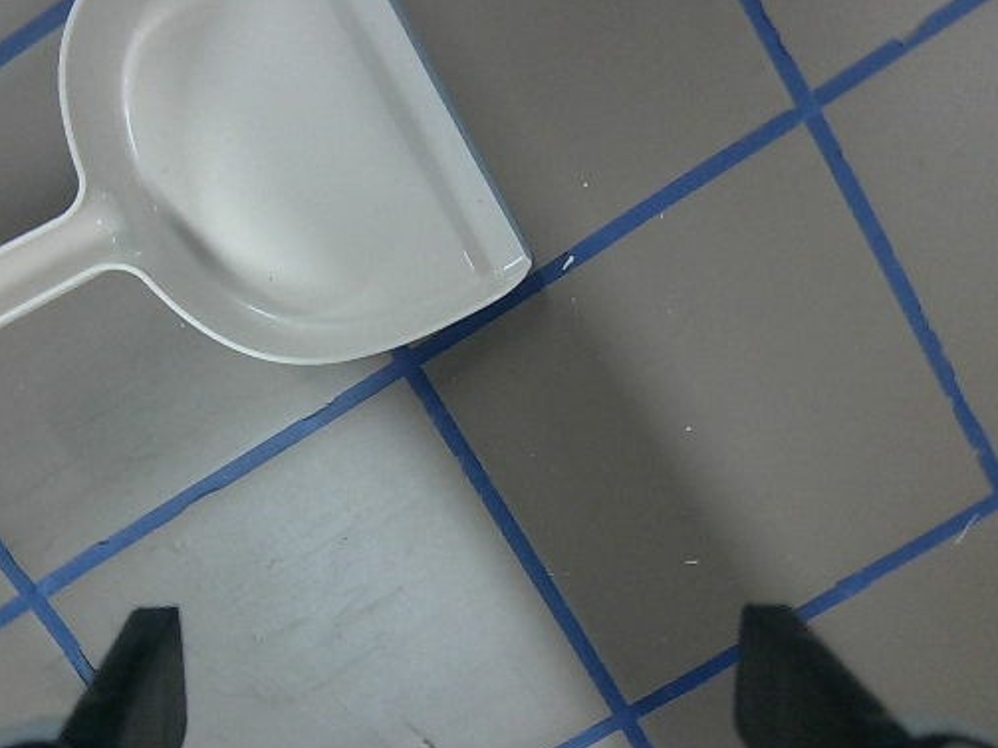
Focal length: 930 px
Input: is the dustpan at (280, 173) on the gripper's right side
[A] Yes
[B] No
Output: B
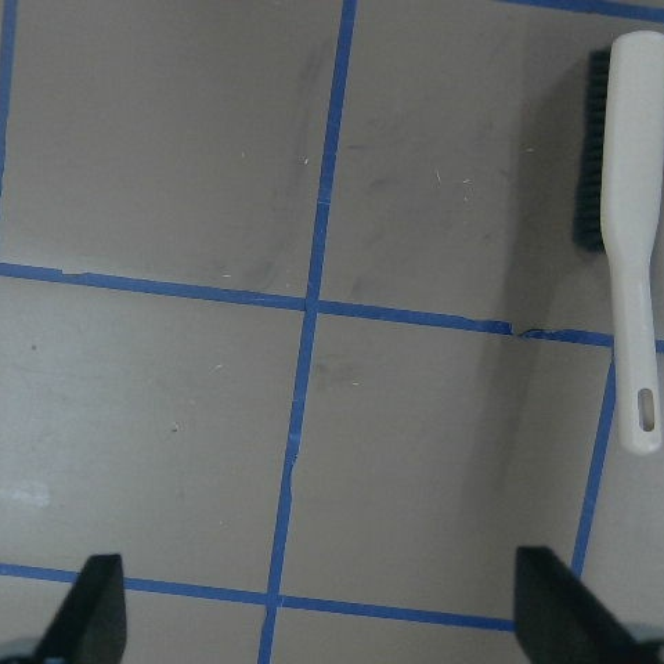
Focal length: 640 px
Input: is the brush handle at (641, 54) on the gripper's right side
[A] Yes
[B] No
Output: A
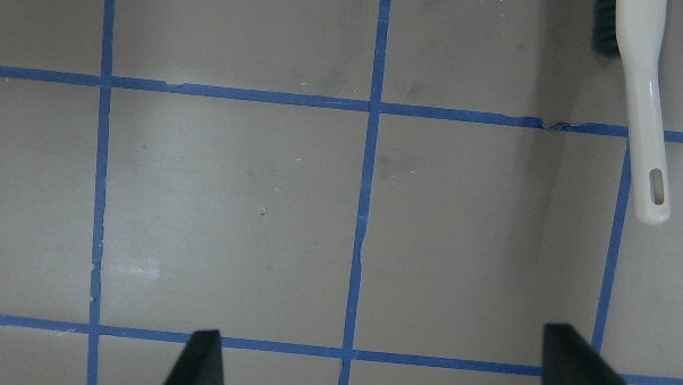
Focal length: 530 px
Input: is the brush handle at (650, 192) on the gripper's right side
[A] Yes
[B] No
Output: A
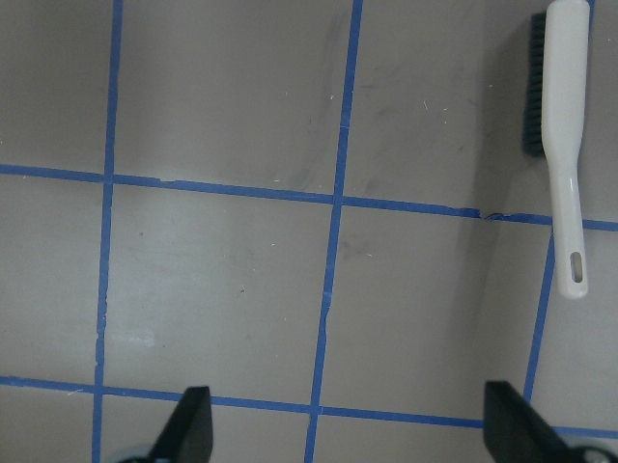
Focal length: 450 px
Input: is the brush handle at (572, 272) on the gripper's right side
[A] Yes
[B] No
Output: A
